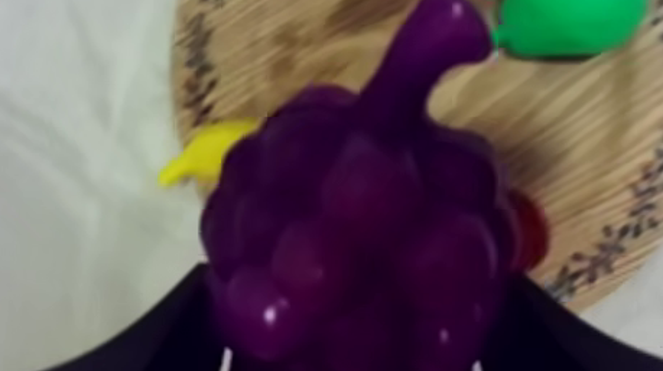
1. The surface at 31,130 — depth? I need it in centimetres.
40
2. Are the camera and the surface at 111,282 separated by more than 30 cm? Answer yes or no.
yes
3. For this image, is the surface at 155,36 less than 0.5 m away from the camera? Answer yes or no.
yes
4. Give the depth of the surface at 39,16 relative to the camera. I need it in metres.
0.37
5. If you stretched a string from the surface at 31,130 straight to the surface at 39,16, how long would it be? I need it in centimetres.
9
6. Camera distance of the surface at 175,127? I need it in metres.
0.36
